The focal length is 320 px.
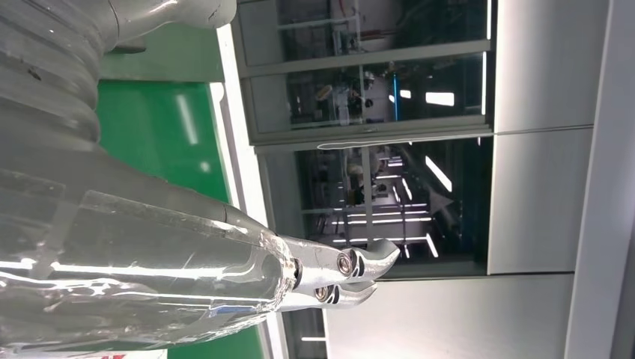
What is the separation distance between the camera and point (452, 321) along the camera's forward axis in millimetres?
3188

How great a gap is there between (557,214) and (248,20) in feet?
10.307

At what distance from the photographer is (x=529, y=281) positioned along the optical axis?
9.749ft

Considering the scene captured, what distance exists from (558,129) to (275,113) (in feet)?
7.837

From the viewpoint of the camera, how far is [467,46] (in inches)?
100.54

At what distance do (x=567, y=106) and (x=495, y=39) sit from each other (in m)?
0.791

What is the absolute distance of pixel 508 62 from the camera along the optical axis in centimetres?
251.0

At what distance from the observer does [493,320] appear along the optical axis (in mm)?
3121

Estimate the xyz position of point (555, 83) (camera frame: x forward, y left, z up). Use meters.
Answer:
(2.504, -1.868, 0.784)

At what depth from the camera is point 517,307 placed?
10.010ft

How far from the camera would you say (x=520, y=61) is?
98.28 inches

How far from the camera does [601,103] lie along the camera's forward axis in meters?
2.428

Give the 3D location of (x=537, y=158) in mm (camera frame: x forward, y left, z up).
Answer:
(2680, -1839, 203)

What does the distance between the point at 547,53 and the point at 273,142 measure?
2311 mm

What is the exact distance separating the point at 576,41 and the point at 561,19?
210mm

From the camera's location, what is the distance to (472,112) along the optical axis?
2.728 meters

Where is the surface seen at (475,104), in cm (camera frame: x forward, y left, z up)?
(274.2, -134.5, 67.4)

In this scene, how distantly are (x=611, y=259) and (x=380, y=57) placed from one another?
2.599m
